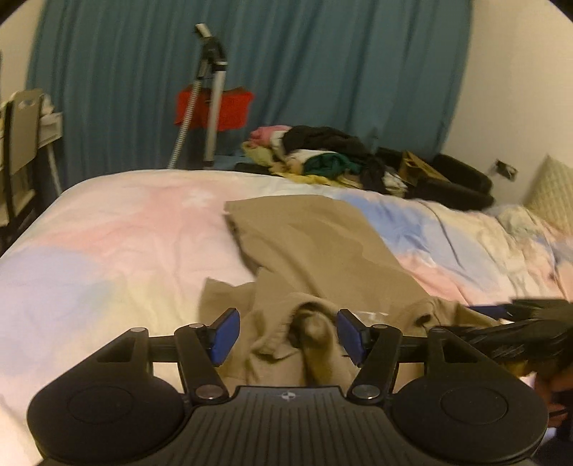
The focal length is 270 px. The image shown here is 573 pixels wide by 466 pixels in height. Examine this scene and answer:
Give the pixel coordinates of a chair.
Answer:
(22, 143)

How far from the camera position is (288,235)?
400 millimetres

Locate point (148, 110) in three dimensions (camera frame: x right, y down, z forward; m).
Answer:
(-0.878, -0.843, 1.282)

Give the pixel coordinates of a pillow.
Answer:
(552, 194)

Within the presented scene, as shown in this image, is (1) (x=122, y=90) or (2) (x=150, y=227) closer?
(2) (x=150, y=227)

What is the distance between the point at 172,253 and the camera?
0.357 m

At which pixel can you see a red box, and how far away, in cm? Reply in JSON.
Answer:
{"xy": [234, 110], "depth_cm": 109.0}

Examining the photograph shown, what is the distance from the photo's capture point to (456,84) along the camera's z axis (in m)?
1.554

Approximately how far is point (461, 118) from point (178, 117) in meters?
2.011

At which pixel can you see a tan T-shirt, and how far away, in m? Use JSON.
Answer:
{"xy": [315, 247], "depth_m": 0.395}

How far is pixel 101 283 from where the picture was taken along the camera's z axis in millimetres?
277

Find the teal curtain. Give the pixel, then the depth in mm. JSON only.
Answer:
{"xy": [322, 65], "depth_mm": 1362}

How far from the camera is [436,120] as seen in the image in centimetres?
170.6

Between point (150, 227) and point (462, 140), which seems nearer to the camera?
point (150, 227)

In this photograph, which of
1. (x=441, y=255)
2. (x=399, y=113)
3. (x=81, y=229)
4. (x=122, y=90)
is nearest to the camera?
(x=81, y=229)

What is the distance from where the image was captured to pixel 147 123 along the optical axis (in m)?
1.323

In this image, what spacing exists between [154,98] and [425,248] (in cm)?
161.4

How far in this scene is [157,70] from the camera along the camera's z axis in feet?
3.823

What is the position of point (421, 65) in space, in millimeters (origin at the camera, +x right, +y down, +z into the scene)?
(934, -1336, 1433)

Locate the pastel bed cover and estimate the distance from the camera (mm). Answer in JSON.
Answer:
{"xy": [107, 258], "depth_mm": 312}

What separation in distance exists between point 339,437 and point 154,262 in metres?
0.349

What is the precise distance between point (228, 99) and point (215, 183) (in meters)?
0.737

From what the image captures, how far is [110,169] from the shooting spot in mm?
1386
